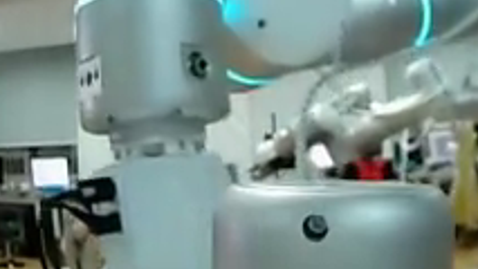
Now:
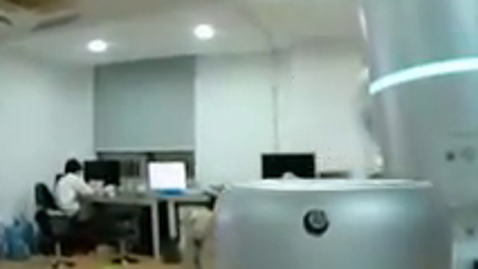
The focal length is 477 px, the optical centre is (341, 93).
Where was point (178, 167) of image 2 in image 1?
[61, 162]
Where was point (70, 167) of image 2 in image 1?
out of view
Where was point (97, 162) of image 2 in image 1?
out of view
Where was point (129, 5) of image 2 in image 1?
out of view
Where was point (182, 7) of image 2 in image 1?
out of view
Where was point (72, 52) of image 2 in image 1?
out of view
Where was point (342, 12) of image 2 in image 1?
out of view
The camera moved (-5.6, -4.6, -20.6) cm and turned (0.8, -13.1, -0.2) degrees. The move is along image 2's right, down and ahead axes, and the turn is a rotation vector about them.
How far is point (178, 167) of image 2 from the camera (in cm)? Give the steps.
Match in image 1: (61, 162)
Lens distortion: too large to triangulate
Depth ≈ 524.9 cm
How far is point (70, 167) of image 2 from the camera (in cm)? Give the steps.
Match in image 1: out of view, so can't triangulate
Depth ≈ 501.5 cm
